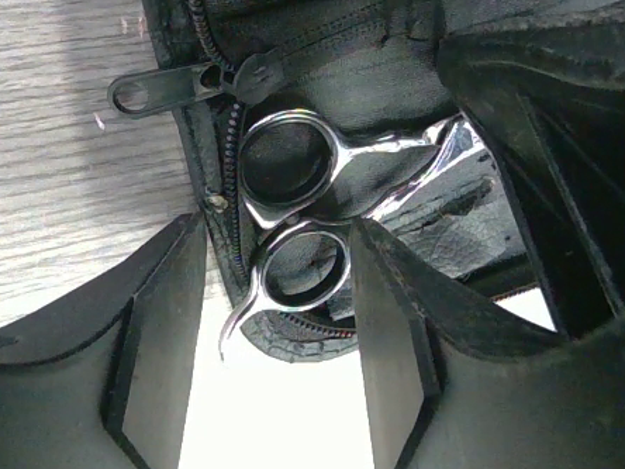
Please tell me the depth of the scissors as seen from the camera. (Unit: centimetres)

Close to 15.8 cm.

Which way is the scissors from the fingertips, left or right, and how far in centimetres?

It comes to 4.6 cm to the right.

